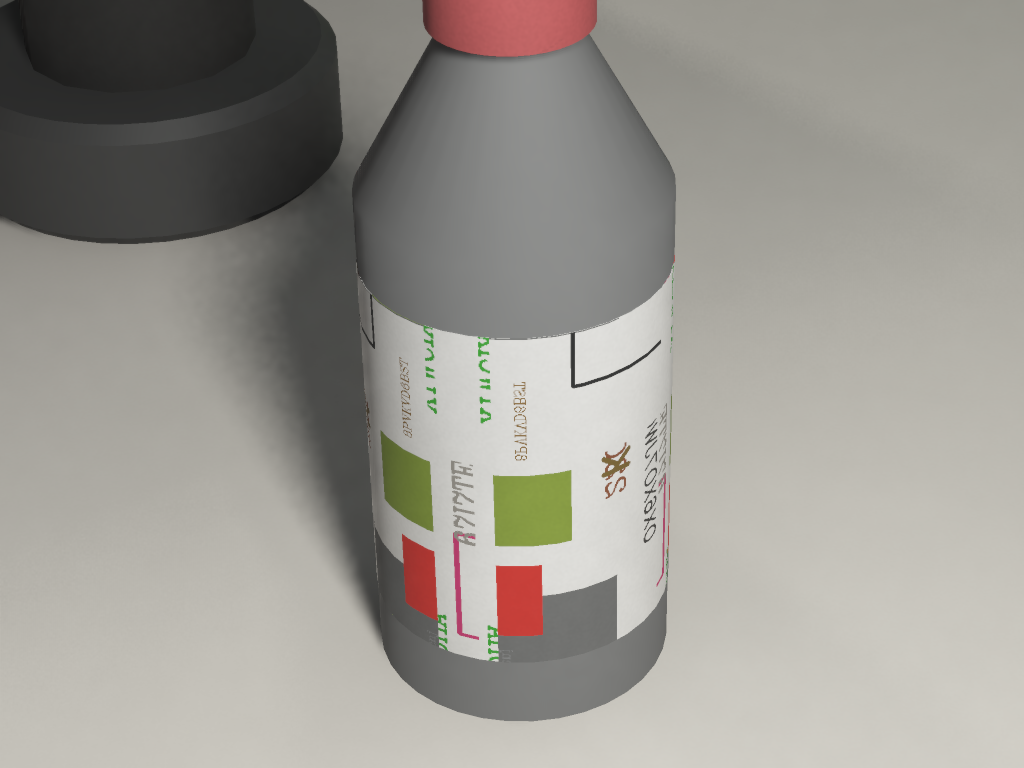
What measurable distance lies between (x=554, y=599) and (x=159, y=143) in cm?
20.8

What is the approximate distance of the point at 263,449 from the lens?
528 mm

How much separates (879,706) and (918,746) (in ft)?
0.042

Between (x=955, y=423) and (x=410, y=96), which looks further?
(x=955, y=423)

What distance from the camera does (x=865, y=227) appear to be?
0.607 metres

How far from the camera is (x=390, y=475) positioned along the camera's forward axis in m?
0.433

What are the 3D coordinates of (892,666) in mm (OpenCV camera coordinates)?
(76, 56, 462)

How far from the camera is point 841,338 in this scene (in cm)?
56.2

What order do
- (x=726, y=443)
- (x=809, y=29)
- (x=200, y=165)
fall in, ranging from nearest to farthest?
(x=726, y=443) → (x=200, y=165) → (x=809, y=29)

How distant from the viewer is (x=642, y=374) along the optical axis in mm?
418

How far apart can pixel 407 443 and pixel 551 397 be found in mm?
31

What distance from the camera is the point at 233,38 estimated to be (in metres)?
0.613

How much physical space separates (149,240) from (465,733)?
20.7 centimetres

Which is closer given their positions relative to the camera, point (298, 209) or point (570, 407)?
point (570, 407)

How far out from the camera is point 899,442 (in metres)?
0.526

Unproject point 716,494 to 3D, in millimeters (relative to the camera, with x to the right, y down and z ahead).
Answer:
(45, 24, 511)

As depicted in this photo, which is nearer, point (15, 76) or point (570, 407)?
point (570, 407)

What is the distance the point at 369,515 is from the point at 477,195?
0.131m

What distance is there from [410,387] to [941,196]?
0.249 metres

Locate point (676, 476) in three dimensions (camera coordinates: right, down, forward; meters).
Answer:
(0.037, 0.021, 0.516)

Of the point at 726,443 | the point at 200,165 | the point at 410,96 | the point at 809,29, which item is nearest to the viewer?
the point at 410,96

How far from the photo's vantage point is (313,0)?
0.732 meters

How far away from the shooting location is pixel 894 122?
655 mm
